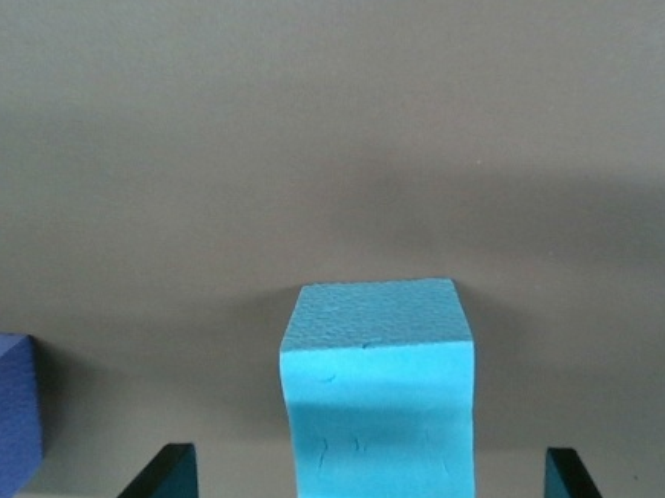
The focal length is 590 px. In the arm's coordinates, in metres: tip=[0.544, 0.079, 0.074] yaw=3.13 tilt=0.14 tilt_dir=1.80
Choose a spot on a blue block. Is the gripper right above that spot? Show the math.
Blue block: at (378, 397)
Spot straight below the gripper: (377, 419)
Gap right in the picture ≈ 0.001 m
Gap up in the picture ≈ 0.007 m
Picture right, in the arm's axes = (cos(yaw), sin(yaw)) = (cos(3.13), sin(3.13)) = (-1.000, 0.012)
Picture up, in the arm's axes = (-sin(yaw), cos(yaw)) = (-0.012, -1.000)
Move = gap right · picture right + gap up · picture up = 0.001 · (-1.000, 0.012) + 0.007 · (-0.012, -1.000) = (-0.001, -0.007) m
Goal = tip + move = (0.544, 0.079) + (-0.001, -0.007) = (0.543, 0.072) m
Distance to move = √((-0.001)² + (-0.007)²) = 0.007 m
Lined up (within 0.02 m)? 0.007 < 0.02, so yes
